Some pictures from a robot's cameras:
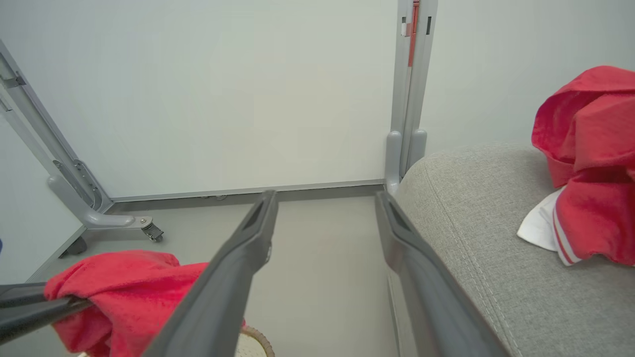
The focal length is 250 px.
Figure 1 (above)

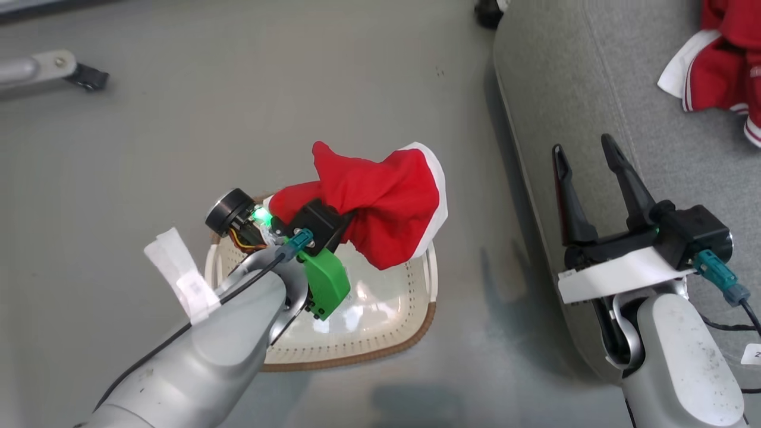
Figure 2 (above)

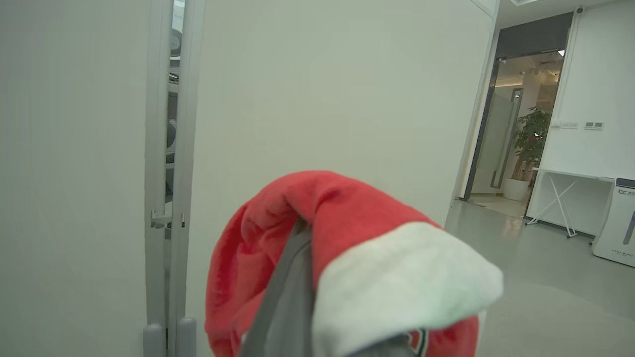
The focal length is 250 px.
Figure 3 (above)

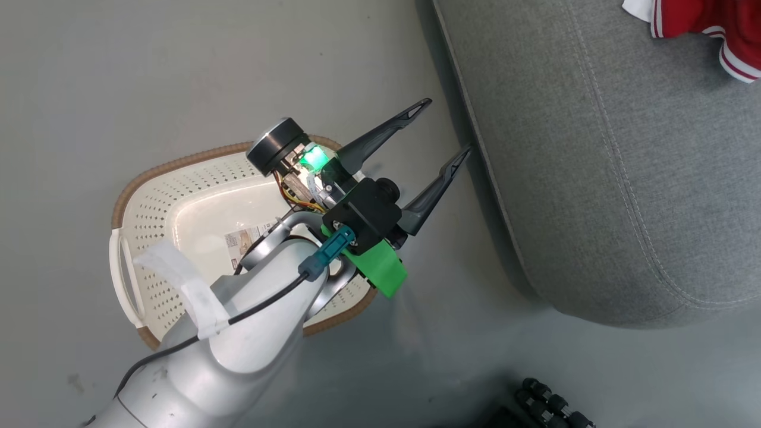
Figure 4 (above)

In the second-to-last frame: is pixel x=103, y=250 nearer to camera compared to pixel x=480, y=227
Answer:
Yes
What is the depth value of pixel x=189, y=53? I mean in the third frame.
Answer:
That's 45.5 cm.
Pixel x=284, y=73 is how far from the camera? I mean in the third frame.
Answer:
It's roughly 54.5 cm from the lens.
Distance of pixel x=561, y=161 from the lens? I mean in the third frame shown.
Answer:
Close to 266.8 cm.
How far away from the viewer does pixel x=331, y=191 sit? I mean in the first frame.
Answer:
It's 84.2 cm away.
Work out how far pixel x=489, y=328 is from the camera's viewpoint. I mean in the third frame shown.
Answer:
Roughly 46.5 cm from the viewpoint.
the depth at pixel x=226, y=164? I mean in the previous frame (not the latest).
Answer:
The depth is 53.1 cm.
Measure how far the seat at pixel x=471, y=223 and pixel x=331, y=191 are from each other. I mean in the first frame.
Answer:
roughly 60.7 cm
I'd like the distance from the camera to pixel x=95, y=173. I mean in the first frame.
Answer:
Its depth is about 74.7 cm.
